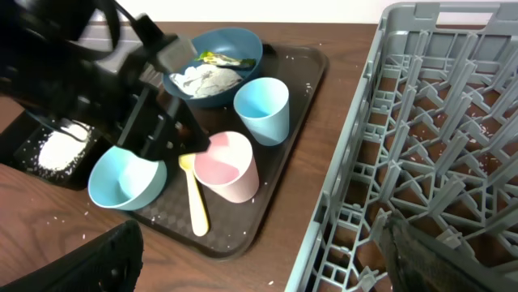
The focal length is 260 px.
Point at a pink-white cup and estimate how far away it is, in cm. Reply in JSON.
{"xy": [225, 169], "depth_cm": 36.5}
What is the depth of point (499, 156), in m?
0.314
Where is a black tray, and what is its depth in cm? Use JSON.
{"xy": [295, 64], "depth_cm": 50.6}
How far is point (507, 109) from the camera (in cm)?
34.2
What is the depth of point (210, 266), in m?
0.335
